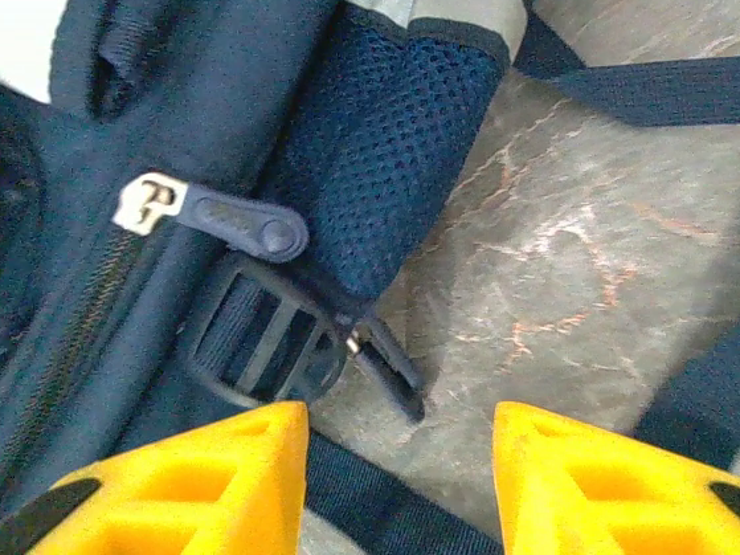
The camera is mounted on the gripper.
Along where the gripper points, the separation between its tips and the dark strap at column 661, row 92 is 8.5 cm.
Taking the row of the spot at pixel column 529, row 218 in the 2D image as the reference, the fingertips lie below it.
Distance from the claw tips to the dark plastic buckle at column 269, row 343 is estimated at 4.5 cm.
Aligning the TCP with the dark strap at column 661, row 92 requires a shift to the right.
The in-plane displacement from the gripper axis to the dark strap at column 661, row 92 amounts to 7.6 cm right and 4.4 cm up.
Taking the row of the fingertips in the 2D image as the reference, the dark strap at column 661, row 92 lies above it.
